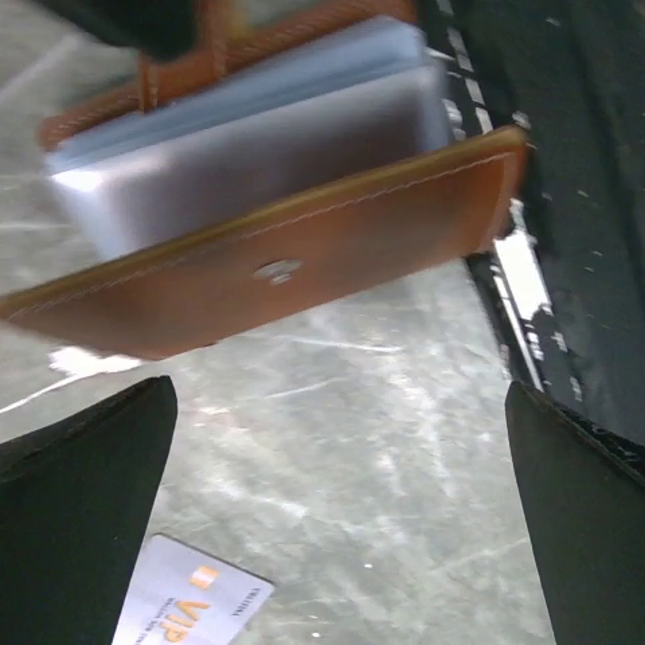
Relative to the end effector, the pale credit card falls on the left.
